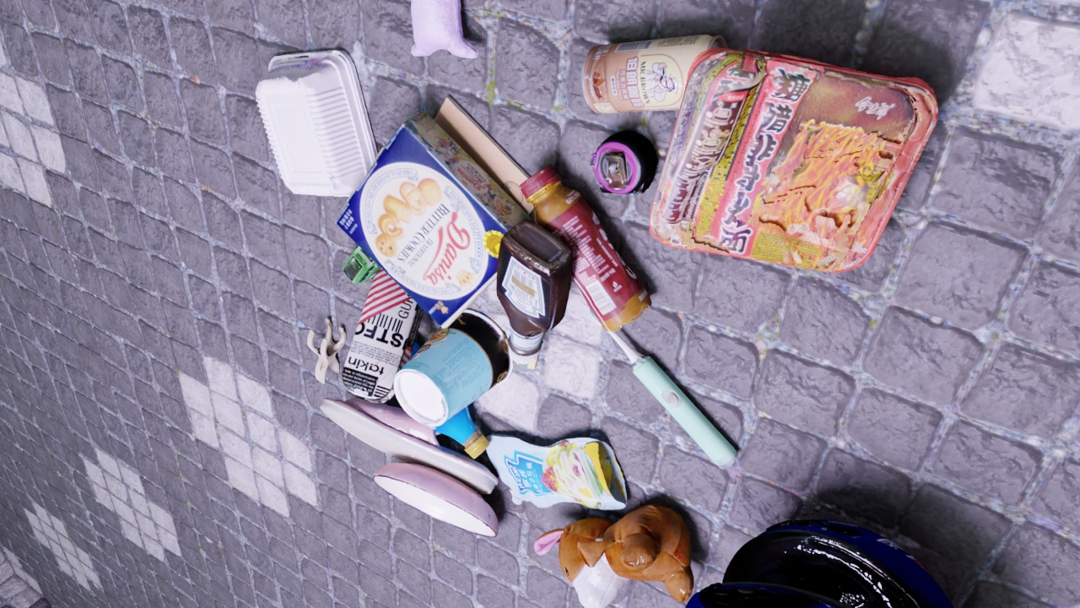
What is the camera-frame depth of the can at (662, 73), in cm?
65.6
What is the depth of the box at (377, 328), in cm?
94.5
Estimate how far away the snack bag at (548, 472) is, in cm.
98.2
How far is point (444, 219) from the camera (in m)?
0.838
